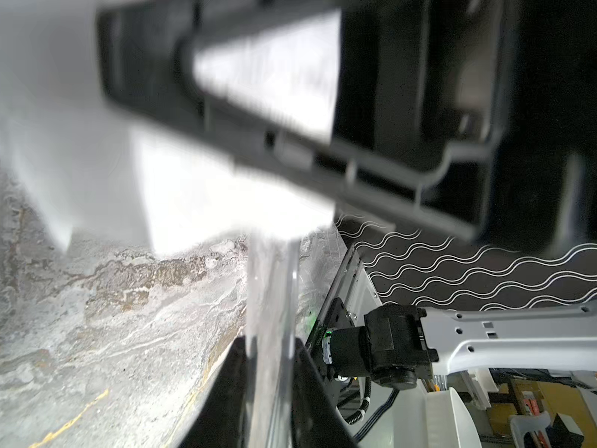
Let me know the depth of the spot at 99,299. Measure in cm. 18.7
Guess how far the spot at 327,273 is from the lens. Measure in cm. 51.8
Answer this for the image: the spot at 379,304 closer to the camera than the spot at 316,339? No.
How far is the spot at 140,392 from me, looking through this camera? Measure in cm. 19.3
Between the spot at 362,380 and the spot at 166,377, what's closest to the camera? spot at 166,377
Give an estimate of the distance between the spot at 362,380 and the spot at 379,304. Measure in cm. 29.9
